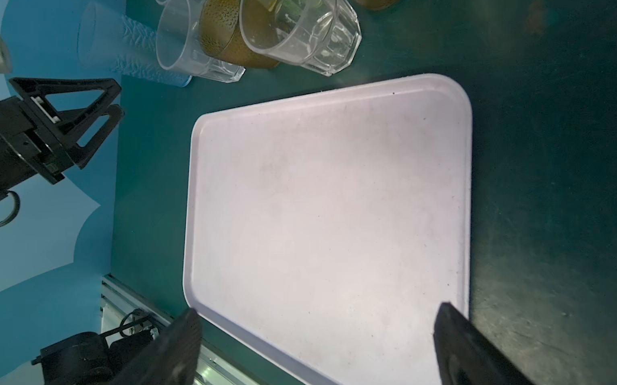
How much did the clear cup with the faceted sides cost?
The photo doesn't show a price, so I can't tell what it cost.
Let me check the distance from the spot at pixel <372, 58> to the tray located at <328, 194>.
roughly 12.9 centimeters
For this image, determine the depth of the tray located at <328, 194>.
roughly 27.7 centimeters
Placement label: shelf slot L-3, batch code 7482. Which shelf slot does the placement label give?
The label gives shelf slot L-3.
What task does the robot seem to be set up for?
It may be about to move the cups onto the empty surface beside them, though no movement is visible yet.
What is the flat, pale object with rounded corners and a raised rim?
It is a tray.
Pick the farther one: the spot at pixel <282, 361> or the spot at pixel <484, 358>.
the spot at pixel <282, 361>
